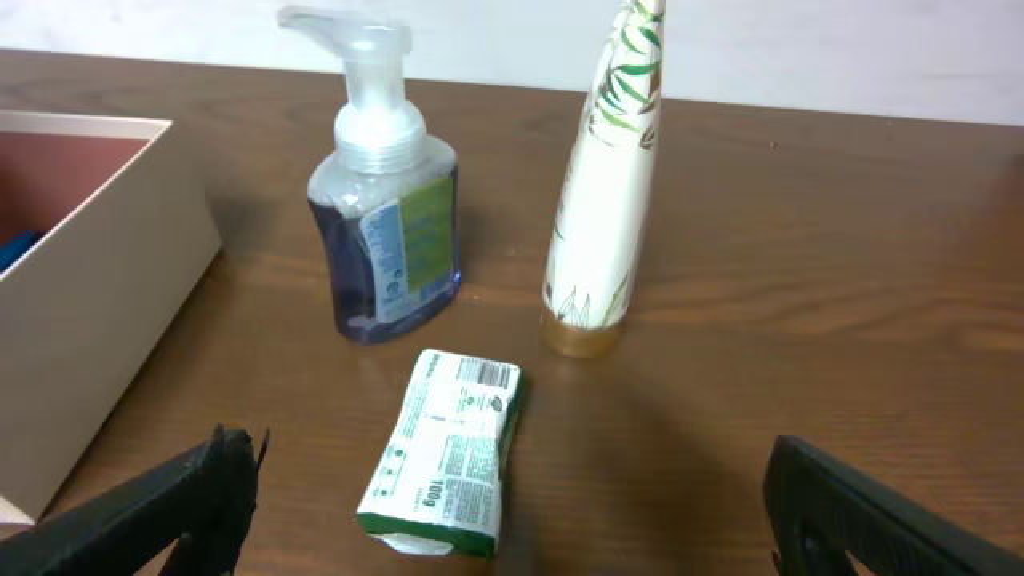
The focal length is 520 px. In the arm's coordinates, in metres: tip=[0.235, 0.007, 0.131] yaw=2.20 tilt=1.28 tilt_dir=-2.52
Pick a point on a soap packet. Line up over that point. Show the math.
Soap packet: pixel (428, 511)
Where the gripper would land: below the picture
Gap right in the picture ~ -0.028 m
Gap up in the picture ~ 0.044 m
Picture right, in the arm's axes = (cos(yaw), sin(yaw)) = (cos(2.20), sin(2.20)) = (-0.589, 0.808)
Picture up, in the arm's axes = (-sin(yaw), cos(yaw)) = (-0.808, -0.589)
Move = gap right * picture right + gap up * picture up = -0.028 * (-0.589, 0.808) + 0.044 * (-0.808, -0.589) = (-0.019, -0.049) m
Target = tip + move = (0.235, 0.007) + (-0.019, -0.049) = (0.216, -0.042) m
Length of the move = sqrt((-0.019)**2 + (-0.049)**2) = 0.053 m
Lined up before moving (within 0.02 m)? 0.053 >= 0.02, so no
